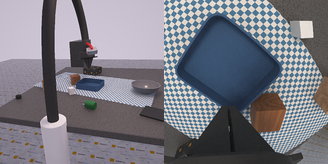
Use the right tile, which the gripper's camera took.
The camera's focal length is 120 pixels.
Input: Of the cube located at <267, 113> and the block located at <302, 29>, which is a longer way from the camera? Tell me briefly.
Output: That would be the cube.
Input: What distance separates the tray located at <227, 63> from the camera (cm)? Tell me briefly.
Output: 20.4 cm, roughly.
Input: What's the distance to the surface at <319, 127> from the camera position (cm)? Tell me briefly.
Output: Roughly 32.6 cm.
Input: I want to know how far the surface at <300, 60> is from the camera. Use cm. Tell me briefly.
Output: It's about 22.0 cm away.
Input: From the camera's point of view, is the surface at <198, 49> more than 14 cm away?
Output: Yes
